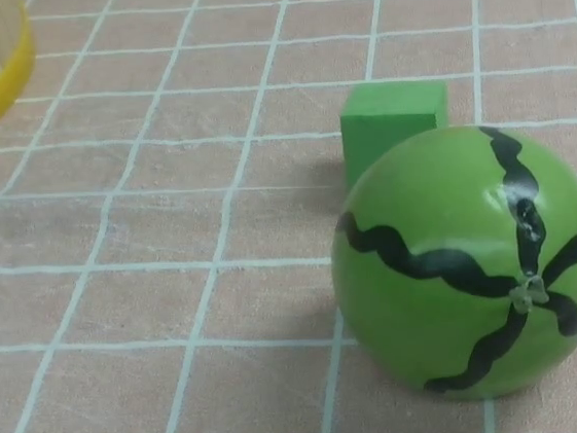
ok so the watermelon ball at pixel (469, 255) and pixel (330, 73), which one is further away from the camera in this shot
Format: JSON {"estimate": "pixel (330, 73)"}
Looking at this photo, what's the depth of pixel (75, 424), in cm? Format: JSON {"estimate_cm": 29.6}
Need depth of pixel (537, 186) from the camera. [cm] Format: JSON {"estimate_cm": 23.6}
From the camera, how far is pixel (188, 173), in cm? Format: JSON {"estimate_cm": 39.2}
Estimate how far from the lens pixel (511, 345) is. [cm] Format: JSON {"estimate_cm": 23.8}
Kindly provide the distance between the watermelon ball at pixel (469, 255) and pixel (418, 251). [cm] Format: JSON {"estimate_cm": 1.3}
